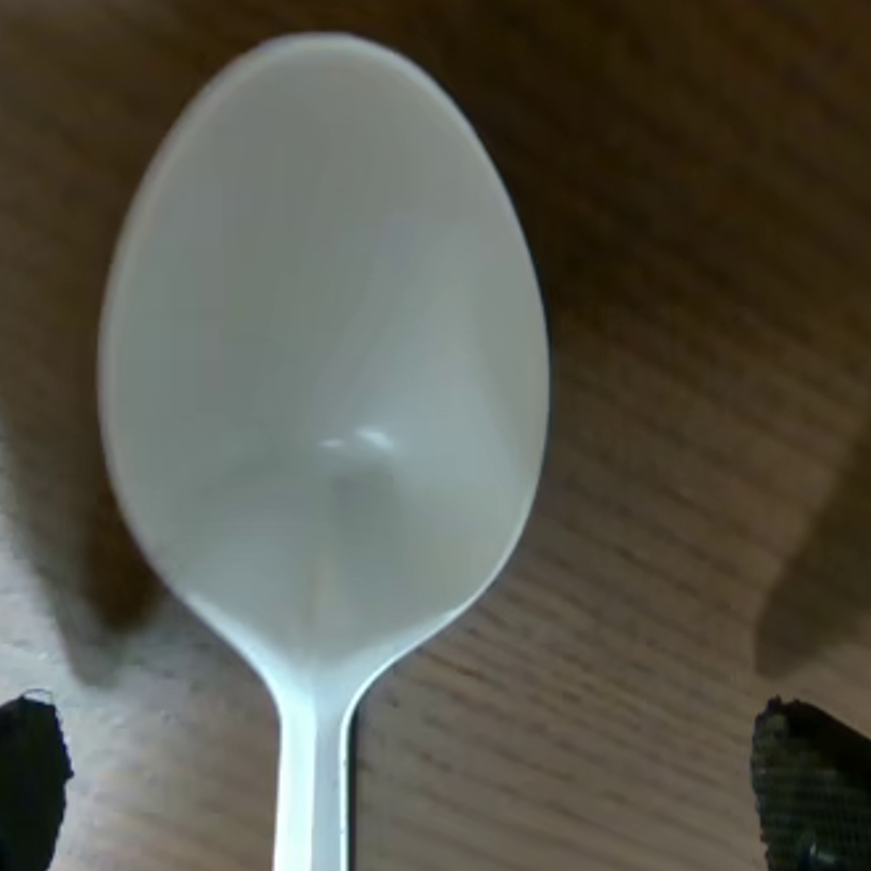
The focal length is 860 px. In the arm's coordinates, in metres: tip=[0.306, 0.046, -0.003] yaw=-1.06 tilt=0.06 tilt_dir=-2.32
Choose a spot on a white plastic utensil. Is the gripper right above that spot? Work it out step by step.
White plastic utensil: at (325, 320)
Spot straight below the gripper: (390, 684)
Gap right in the picture ≈ -0.006 m
Gap up in the picture ≈ 0.048 m
Picture right, in the arm's axes = (cos(yaw), sin(yaw)) = (cos(-1.06), sin(-1.06)) = (0.489, -0.872)
Picture up, in the arm's axes = (-sin(yaw), cos(yaw)) = (0.872, 0.489)
Move = gap right × picture right + gap up × picture up = -0.006 × (0.489, -0.872) + 0.048 × (0.872, 0.489) = (0.039, 0.029) m
Target = tip + move = (0.306, 0.046) + (0.039, 0.029) = (0.345, 0.075) m
Distance to move = √(0.039² + 0.029²) = 0.049 m
Lined up (within 0.02 m)? 0.049 ≥ 0.02, so no
